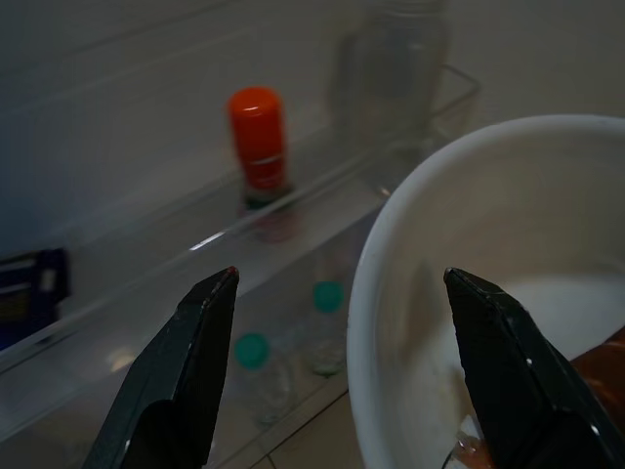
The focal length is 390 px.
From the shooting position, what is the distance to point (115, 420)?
63 mm

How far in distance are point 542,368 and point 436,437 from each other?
0.075m

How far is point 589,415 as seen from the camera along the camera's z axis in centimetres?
6.3

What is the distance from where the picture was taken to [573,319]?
0.152 m

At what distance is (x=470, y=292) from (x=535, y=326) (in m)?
0.018

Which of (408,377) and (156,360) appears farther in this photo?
(408,377)

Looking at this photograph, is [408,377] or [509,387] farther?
[408,377]

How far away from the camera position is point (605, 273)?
0.157 m

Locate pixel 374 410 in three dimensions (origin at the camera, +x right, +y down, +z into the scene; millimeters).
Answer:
(18, 48, 107)

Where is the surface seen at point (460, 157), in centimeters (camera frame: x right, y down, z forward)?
(5.2, -2.7, 13.5)

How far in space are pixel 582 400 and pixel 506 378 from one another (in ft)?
0.046

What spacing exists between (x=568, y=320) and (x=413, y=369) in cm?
6.7

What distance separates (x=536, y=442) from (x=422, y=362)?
0.233 feet

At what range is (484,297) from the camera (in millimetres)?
90

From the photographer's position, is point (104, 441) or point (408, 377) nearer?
point (104, 441)

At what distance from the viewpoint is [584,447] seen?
0.203 feet

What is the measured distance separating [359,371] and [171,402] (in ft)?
0.192

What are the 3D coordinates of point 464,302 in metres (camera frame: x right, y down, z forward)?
(0.040, 0.017, 0.100)

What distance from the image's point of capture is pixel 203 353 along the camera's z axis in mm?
80

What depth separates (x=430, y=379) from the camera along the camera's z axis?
14.1 centimetres

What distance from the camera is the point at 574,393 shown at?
0.067m
